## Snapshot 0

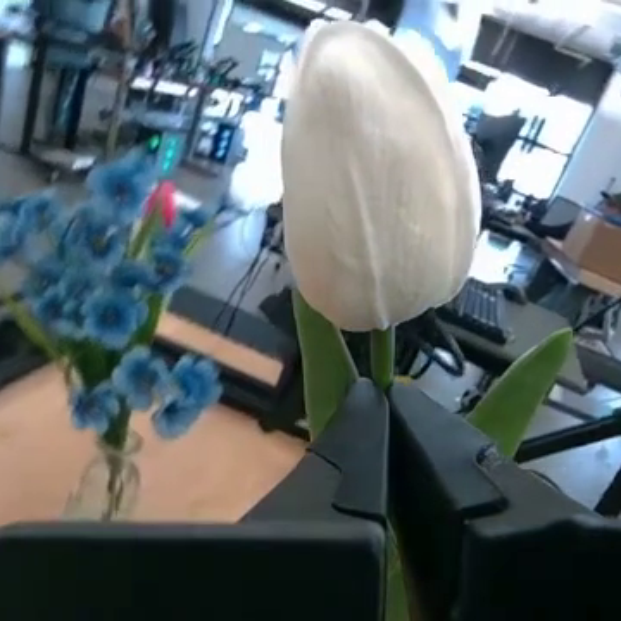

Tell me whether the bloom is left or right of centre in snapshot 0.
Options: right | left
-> left
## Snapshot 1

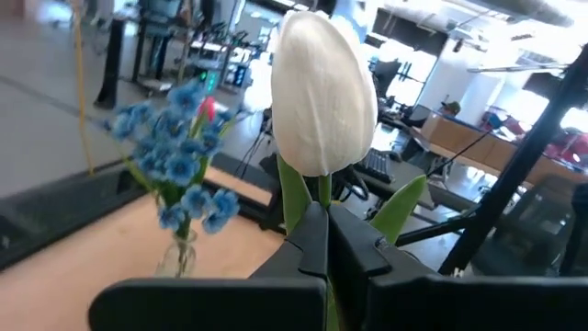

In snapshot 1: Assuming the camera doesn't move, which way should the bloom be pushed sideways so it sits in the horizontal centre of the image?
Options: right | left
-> right
